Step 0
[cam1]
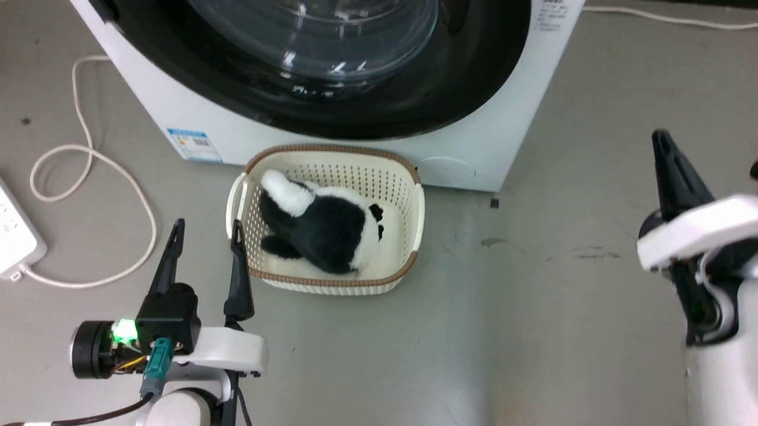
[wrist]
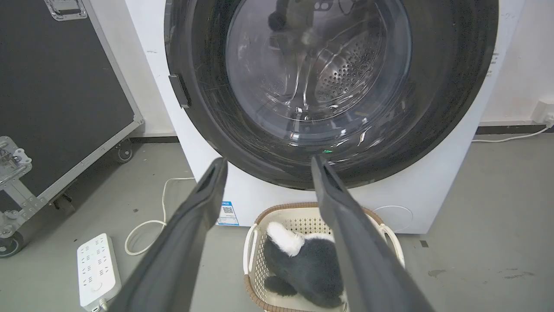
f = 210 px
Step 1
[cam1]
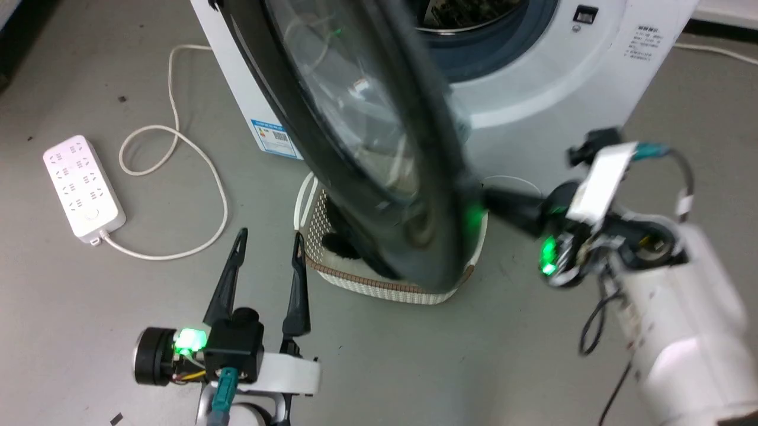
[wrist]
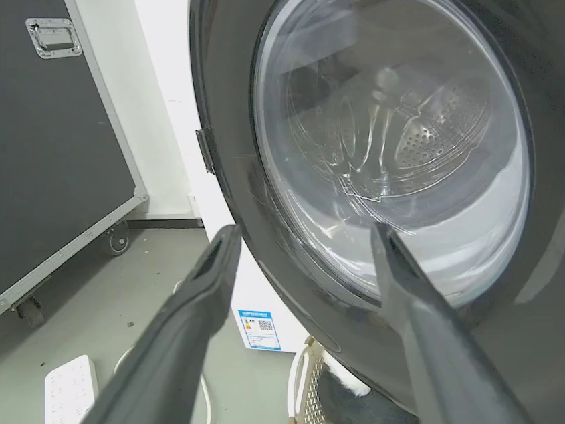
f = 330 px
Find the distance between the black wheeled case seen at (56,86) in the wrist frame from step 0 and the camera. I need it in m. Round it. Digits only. 0.73
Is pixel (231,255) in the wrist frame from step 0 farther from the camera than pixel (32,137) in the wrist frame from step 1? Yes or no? No.
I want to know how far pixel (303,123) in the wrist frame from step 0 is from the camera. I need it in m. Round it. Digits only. 0.45
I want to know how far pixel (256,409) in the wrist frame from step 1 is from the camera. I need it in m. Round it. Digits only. 0.60
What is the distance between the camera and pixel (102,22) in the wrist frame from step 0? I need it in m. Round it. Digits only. 0.88
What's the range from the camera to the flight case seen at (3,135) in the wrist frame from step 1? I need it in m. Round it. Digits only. 0.84
